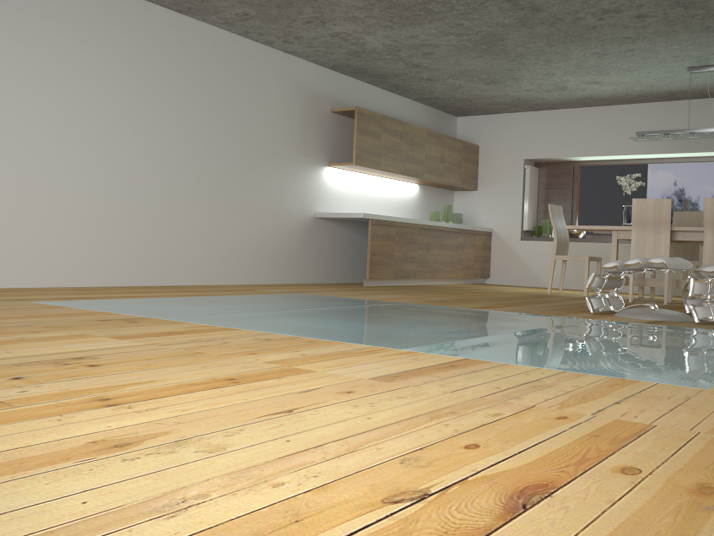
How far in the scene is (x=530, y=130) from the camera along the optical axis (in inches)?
409

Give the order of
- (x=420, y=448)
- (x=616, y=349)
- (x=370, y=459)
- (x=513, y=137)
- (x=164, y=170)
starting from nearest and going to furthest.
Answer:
(x=370, y=459) < (x=420, y=448) < (x=616, y=349) < (x=164, y=170) < (x=513, y=137)

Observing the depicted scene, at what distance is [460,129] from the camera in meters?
11.0

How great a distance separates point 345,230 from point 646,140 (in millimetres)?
3527

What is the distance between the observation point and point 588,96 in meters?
9.28

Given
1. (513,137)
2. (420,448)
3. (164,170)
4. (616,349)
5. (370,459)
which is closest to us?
(370,459)

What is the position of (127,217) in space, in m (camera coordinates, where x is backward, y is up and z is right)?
(-6.35, 0.43, -1.94)

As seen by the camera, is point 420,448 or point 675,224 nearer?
point 420,448

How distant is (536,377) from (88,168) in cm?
469

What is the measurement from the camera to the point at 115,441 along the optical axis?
1412 mm

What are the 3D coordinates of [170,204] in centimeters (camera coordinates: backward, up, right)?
(-672, 57, -167)

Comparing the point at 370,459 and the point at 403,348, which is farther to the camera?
the point at 403,348

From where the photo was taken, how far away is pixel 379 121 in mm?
8695

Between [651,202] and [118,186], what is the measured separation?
194 inches

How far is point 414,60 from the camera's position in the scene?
7.93 m

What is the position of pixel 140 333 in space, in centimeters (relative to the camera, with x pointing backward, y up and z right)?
(-309, -27, -89)

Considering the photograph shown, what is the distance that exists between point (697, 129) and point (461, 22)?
9.63 ft

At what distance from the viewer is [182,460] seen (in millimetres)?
1309

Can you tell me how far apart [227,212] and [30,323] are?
409cm

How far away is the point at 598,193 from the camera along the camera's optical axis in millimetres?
10273

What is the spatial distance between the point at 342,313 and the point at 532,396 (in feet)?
8.30

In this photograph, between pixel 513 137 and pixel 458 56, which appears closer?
pixel 458 56

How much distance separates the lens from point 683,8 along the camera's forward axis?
19.5 ft
